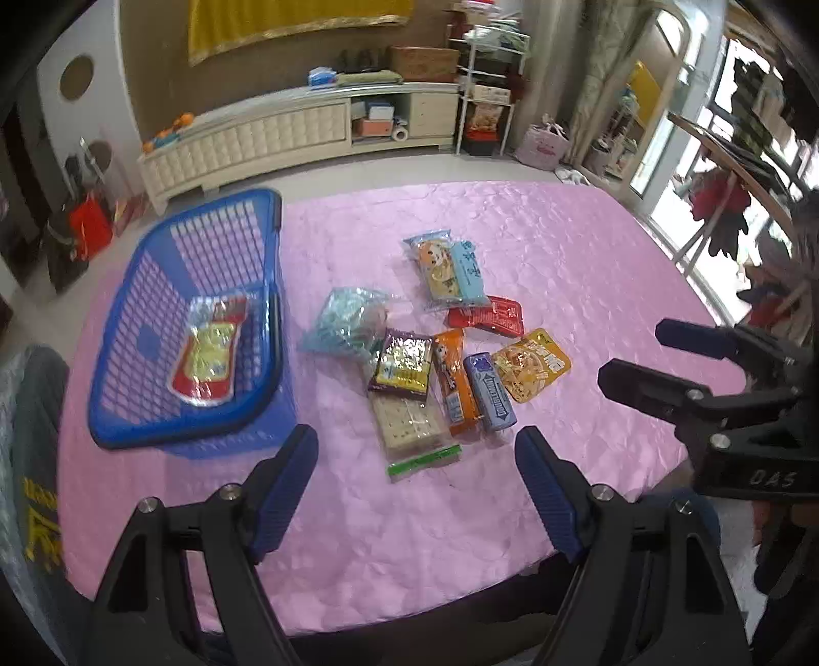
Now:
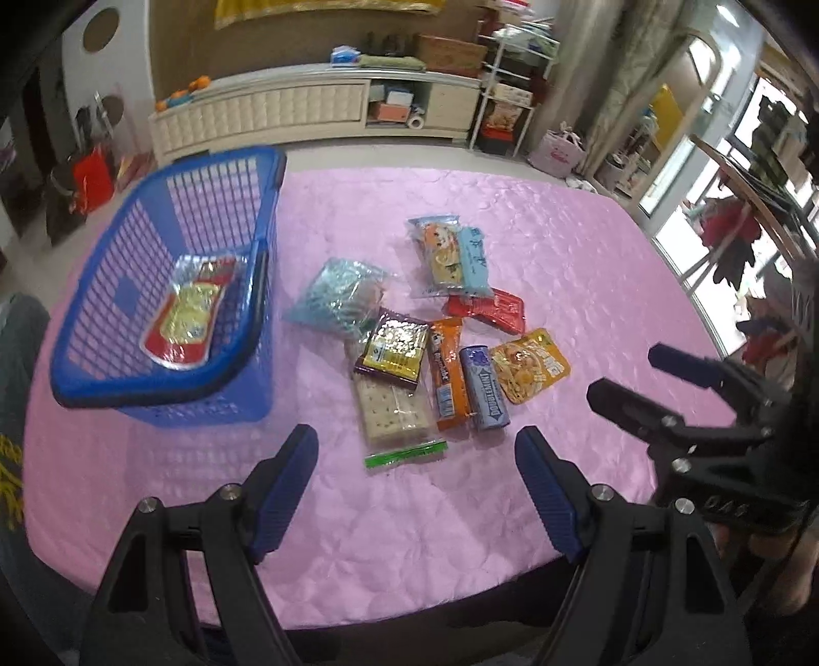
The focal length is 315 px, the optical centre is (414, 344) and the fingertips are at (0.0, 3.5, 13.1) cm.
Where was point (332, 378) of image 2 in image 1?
[349, 398]
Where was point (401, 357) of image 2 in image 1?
[410, 372]
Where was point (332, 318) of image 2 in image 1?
[343, 344]
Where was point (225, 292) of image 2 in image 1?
[241, 329]
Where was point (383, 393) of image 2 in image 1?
[397, 407]
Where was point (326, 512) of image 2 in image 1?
[356, 520]
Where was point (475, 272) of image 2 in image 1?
[471, 283]
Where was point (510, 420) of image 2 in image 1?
[517, 418]
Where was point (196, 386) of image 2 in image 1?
[228, 421]
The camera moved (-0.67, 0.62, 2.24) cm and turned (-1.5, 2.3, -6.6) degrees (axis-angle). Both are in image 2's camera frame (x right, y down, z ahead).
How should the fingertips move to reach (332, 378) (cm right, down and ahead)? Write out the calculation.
Same point in image 1: (349, 398)
Lens distortion: small
Without the rotation = (349, 398) rotated by (1.5, -2.3, 6.6) degrees = (331, 381)
Shift in y = 381 - 378 = 3 px, too small to triangulate
Depth by eye ≈ 25.2 cm
Right of the camera ≈ -6.7 cm
Down from the camera ≈ 2.8 cm
From the fingertips = (right, down, depth) - fingertips = (-6.7, 2.8, 25.2) - (0.0, 3.5, 13.1) = (-6.7, -0.7, 12.1) cm
Would closing now pinch that exact spot? no
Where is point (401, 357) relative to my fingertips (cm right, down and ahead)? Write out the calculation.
Same point in image 1: (410, 372)
Lens distortion: small
Without the rotation = (410, 372) rotated by (1.5, -2.3, 6.6) degrees = (395, 362)
Shift in x = 395 - 401 = -6 px, too small to triangulate
Depth by eye ≈ 26.1 cm
Right of the camera = (x - centre x) · depth / focal length = (401 - 414) · 26.1 / 315 = -1.1 cm
Down from the camera = (y - centre y) · depth / focal length = (357 - 344) · 26.1 / 315 = 1.1 cm
From the fingertips = (right, down, depth) - fingertips = (-1.1, 1.1, 26.1) - (0.0, 3.5, 13.1) = (-1.1, -2.4, 13.0) cm
Would closing now pinch that exact spot? no
